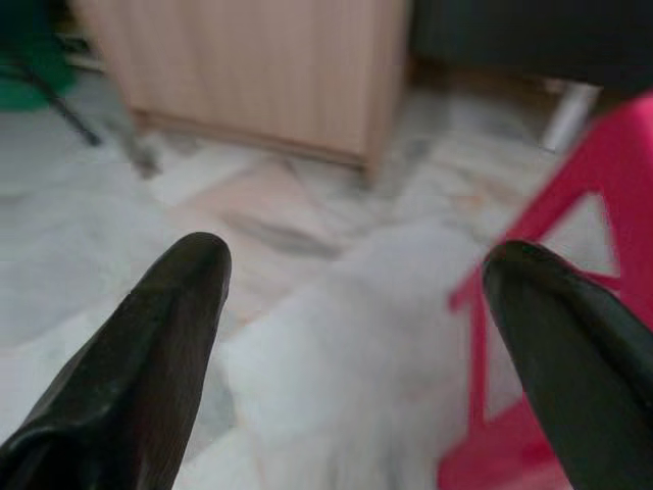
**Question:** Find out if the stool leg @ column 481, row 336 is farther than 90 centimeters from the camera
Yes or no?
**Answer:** no

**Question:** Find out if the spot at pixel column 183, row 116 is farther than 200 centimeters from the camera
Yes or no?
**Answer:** no

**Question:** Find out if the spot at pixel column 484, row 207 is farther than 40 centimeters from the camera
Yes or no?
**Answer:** yes

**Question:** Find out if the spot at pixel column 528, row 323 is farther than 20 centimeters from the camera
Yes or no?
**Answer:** no

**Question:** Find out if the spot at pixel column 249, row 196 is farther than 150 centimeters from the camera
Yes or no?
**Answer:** no

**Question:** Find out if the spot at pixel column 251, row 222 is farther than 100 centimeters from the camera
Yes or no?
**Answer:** no

